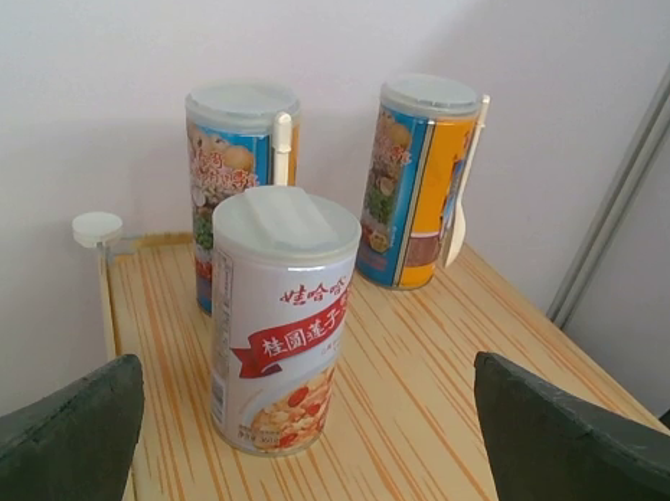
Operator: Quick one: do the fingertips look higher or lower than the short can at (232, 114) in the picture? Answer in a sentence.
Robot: The fingertips are lower in the picture.
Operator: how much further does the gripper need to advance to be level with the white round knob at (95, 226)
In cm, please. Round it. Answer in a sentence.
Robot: Measured along the approach axis, the fingertips are short of the white round knob at (95, 226) by 22 centimetres.
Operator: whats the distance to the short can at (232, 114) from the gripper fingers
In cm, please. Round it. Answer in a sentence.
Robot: From the end effector fingertips to the short can at (232, 114) it is 19 centimetres.
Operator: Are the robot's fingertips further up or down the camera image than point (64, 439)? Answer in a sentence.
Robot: In the camera image, the robot's fingertips appear further up.
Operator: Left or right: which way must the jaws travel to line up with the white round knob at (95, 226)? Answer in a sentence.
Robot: The side of the gripper that the white round knob at (95, 226) is on is the left.
